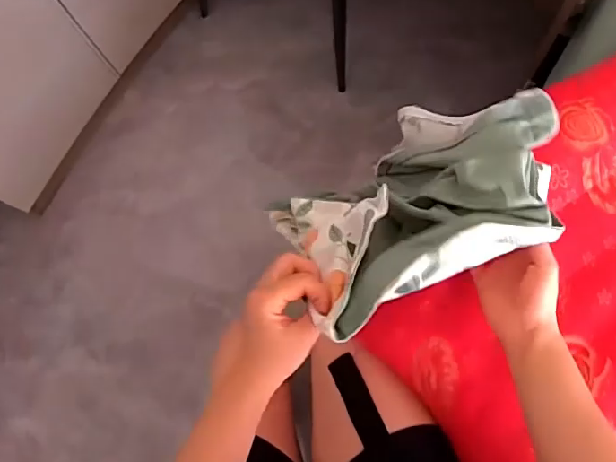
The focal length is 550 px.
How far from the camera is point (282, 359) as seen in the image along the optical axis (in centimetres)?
44.5

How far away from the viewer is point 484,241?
1.463 ft

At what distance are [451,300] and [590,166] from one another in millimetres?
225

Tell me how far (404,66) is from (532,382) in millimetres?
978

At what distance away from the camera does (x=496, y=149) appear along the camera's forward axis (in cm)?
47.2

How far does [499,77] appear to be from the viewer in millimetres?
1243

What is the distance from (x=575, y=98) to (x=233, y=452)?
0.525 m

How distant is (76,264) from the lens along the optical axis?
46.21 inches

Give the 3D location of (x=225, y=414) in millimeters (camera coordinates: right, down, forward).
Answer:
(-69, 145, 420)

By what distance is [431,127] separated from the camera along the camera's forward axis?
66.0 centimetres

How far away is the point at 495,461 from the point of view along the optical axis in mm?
538

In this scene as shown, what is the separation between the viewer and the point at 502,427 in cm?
52.3

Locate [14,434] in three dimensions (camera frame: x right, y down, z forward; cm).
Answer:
(-71.2, 47.9, 111.9)

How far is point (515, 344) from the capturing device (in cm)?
45.5

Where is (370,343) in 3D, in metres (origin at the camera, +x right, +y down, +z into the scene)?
(0.067, 0.123, 0.595)
